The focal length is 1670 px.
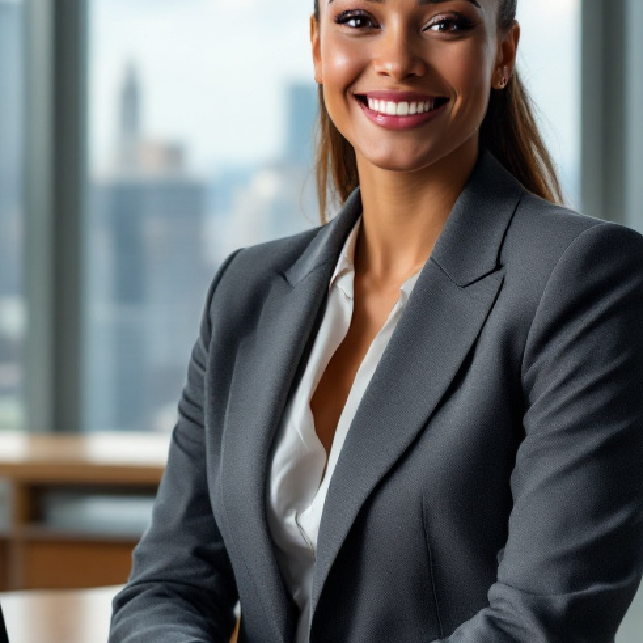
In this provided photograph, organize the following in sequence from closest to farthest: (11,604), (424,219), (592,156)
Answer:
(424,219) → (11,604) → (592,156)

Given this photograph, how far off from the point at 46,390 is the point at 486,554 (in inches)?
112

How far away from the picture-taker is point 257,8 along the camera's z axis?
4.19 meters

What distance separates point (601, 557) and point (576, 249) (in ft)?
0.97

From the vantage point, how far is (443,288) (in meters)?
1.70

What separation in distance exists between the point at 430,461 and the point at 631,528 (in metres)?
0.19

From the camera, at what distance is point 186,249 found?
170 inches

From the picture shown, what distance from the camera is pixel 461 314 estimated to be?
1.68 metres

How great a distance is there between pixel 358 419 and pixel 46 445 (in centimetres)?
243

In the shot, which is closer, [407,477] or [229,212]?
[407,477]

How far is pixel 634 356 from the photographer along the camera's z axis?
5.25 feet

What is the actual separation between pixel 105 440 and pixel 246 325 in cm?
230

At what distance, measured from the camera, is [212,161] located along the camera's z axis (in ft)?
13.9

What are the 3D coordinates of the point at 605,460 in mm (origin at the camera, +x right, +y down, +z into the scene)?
(260, 127, 1563)

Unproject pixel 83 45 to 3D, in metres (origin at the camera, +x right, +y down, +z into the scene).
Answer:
(-0.62, -0.72, 4.28)

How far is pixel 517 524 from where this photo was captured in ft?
5.16

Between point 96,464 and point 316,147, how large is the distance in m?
1.78

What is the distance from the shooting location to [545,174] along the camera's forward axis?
191 cm

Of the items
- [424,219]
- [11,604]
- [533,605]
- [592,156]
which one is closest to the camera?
[533,605]

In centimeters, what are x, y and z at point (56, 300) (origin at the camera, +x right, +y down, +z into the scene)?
(-69, -5, 433)

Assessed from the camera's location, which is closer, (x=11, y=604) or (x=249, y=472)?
(x=249, y=472)

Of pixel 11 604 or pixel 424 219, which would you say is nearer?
pixel 424 219

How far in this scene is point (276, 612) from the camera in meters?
1.71
